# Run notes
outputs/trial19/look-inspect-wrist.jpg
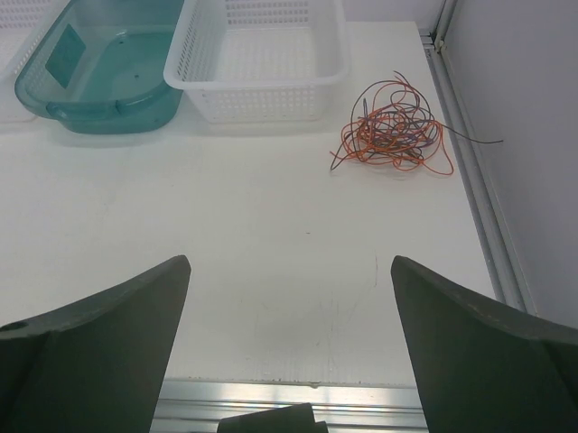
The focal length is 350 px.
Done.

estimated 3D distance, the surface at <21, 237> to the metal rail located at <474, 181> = 657 millimeters
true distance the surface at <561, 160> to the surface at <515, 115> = 117 millimeters
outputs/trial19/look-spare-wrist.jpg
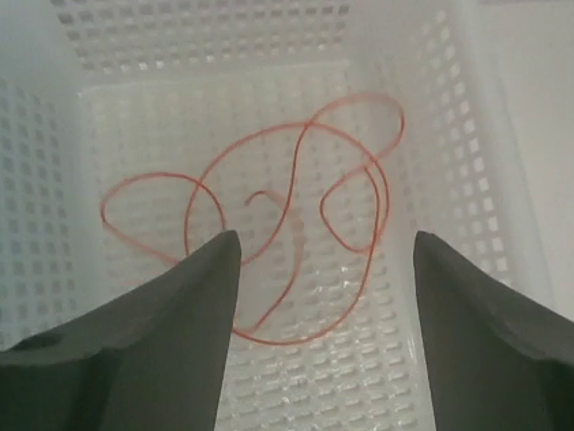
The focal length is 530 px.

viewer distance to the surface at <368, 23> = 342 millimeters
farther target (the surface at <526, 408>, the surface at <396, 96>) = the surface at <396, 96>
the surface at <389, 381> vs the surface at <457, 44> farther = the surface at <389, 381>
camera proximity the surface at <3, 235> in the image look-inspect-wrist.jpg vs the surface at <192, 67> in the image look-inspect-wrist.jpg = the surface at <3, 235> in the image look-inspect-wrist.jpg
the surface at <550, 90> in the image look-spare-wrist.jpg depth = 423 millimeters
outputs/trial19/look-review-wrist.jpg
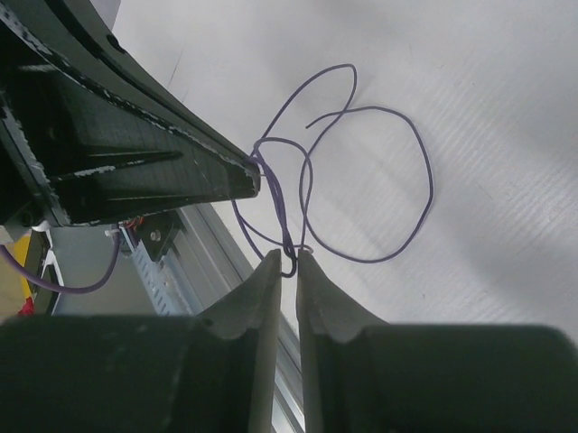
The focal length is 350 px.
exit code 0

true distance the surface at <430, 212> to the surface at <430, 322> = 67 millimeters
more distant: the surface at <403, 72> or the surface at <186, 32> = the surface at <186, 32>
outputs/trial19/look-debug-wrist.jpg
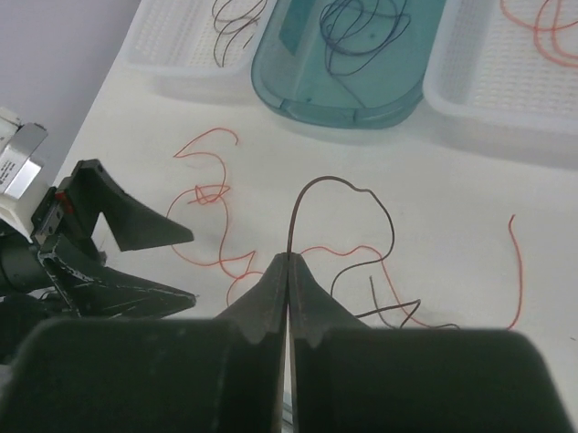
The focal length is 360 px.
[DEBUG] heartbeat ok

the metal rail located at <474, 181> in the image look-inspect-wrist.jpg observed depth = 549 millimeters
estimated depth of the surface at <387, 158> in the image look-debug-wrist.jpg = 477 millimeters
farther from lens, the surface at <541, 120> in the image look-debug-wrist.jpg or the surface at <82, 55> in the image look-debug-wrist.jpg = the surface at <82, 55> in the image look-debug-wrist.jpg
